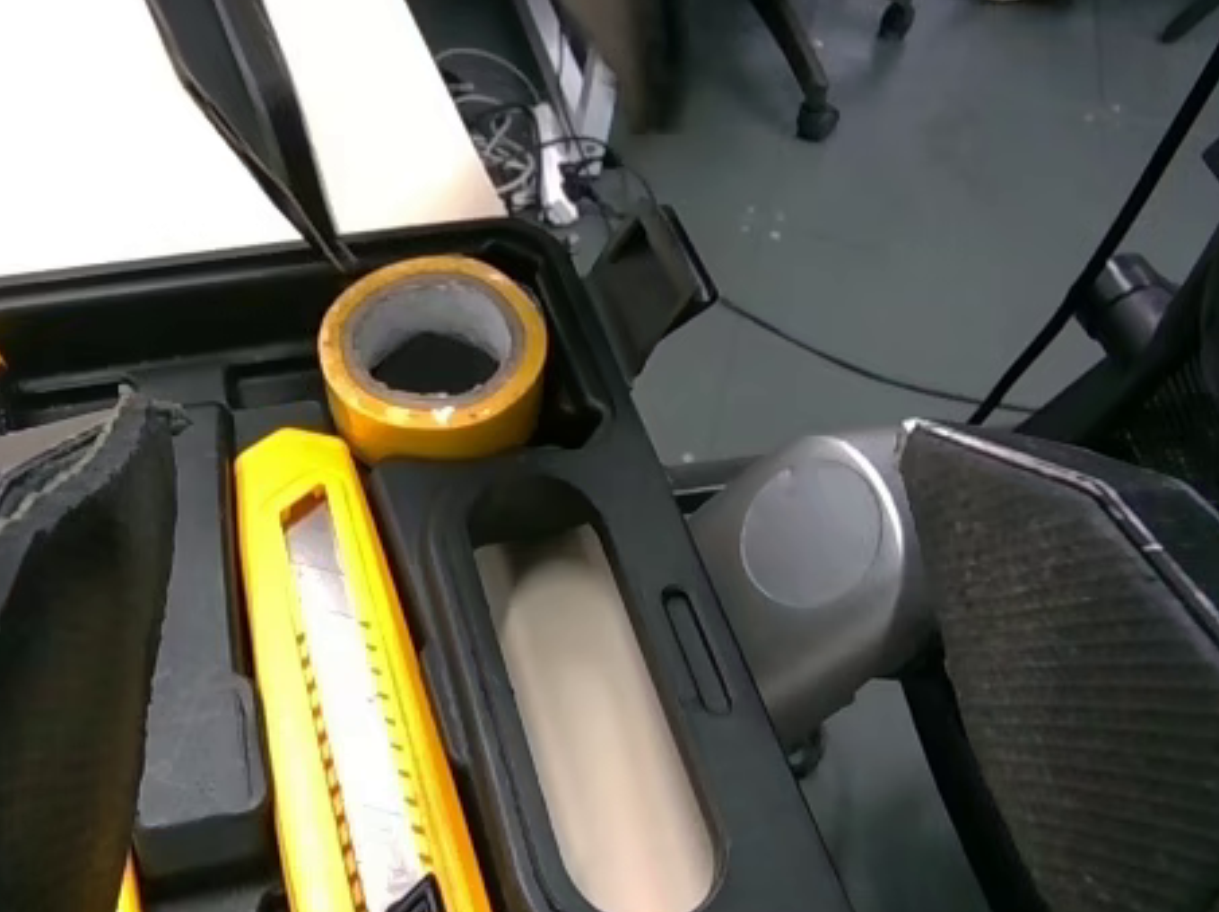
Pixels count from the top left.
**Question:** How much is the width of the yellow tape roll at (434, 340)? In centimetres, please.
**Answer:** About 4.8 cm

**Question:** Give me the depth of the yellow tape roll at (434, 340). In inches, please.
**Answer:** About 9.5 in

